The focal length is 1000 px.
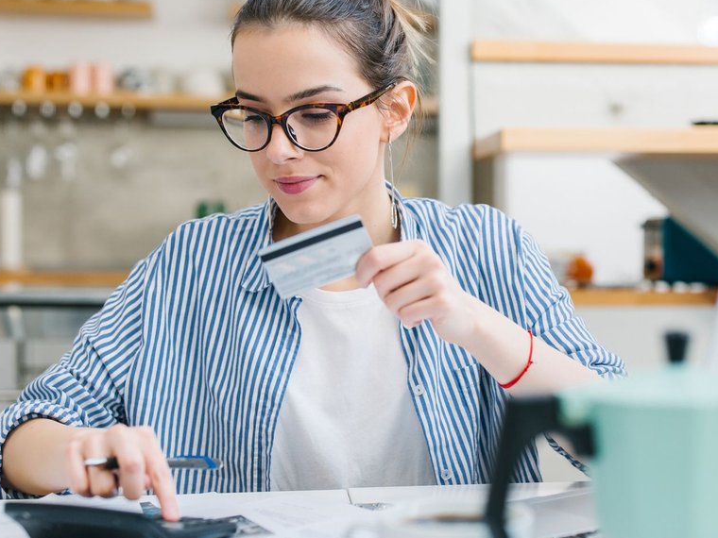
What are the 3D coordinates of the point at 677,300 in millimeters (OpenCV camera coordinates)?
(832, 82, 2552)

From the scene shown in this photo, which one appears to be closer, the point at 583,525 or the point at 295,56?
the point at 583,525

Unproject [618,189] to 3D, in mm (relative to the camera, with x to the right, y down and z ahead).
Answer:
(1288, -398, 4896)

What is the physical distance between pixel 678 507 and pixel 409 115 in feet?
3.27

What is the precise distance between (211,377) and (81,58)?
10.7ft

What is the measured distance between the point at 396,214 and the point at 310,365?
267 mm

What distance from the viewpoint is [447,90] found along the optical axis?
2724 millimetres

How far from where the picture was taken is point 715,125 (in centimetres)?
251

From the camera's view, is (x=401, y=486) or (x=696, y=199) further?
(x=696, y=199)

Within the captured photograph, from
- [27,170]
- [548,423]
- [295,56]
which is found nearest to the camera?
[548,423]

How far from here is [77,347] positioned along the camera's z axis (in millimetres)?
1304

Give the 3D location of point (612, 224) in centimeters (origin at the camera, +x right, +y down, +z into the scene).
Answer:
(126, -22, 490)

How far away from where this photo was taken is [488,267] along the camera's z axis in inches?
52.7

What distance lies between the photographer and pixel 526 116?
2.76 metres

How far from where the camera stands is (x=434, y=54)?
9.58 feet

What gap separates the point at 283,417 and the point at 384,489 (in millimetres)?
223

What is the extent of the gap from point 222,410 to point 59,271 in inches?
121

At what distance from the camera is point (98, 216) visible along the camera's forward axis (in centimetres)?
433

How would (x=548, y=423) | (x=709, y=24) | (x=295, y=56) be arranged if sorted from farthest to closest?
(x=709, y=24) > (x=295, y=56) > (x=548, y=423)

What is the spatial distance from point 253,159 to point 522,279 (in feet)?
1.26

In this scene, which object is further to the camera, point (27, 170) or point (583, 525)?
point (27, 170)

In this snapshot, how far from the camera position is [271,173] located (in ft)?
4.00

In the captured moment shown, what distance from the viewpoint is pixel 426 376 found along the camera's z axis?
1.27 meters
